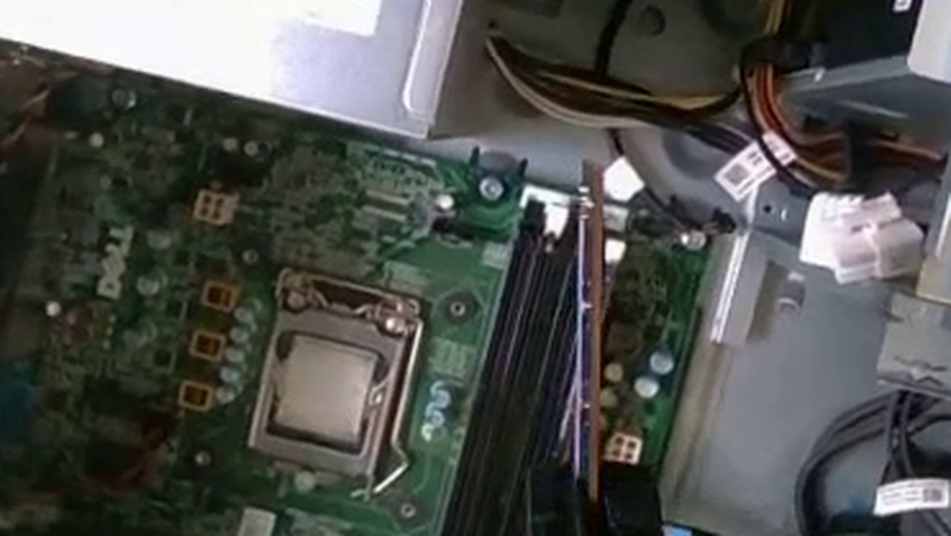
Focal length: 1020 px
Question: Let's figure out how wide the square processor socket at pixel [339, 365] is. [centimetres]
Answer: 5.1 cm

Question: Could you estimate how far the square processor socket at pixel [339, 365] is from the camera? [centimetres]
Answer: 35.4 cm

